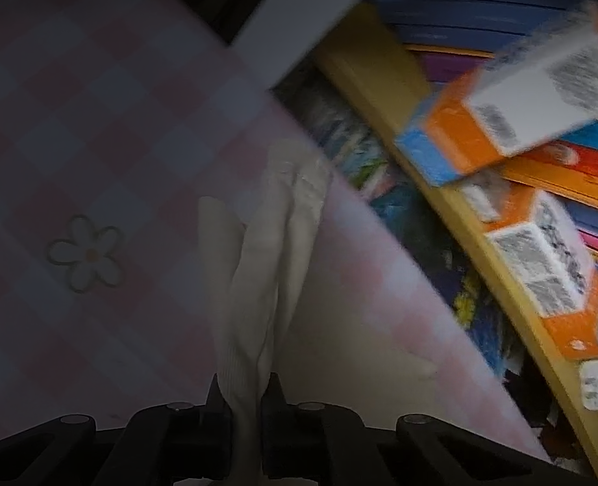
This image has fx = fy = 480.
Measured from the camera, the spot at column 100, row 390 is 203 millimetres away.
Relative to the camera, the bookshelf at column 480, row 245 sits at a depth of 311 millimetres.
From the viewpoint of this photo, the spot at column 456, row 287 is 419 millimetres away.
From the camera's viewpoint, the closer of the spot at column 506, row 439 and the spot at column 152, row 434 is the spot at column 152, row 434.
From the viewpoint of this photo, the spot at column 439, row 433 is 84 millimetres away.
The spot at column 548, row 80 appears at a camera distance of 204 millimetres.
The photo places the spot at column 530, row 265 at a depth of 308 millimetres.
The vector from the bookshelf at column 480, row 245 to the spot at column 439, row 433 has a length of 248 millimetres.
